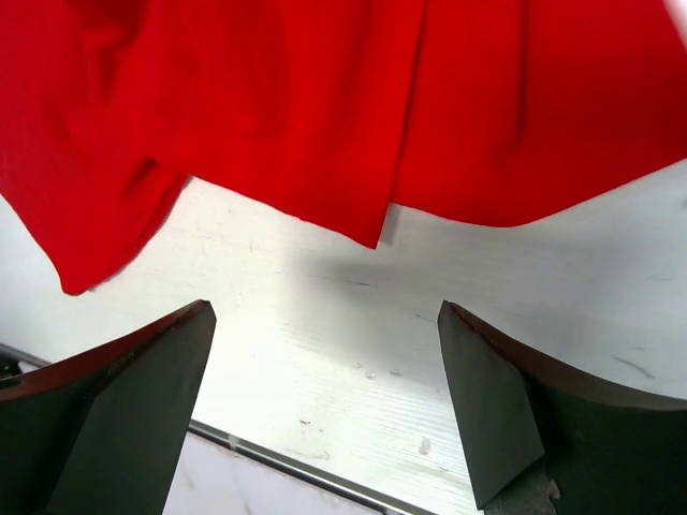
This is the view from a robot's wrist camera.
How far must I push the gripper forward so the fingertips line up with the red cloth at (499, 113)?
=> The approach-axis offset between the TCP and the red cloth at (499, 113) is 1.7 inches.
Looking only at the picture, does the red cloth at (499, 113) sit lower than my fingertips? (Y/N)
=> N.
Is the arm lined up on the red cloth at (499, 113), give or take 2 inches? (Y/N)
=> N
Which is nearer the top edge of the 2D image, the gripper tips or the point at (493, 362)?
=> The gripper tips are closer to the top edge than the point at (493, 362).
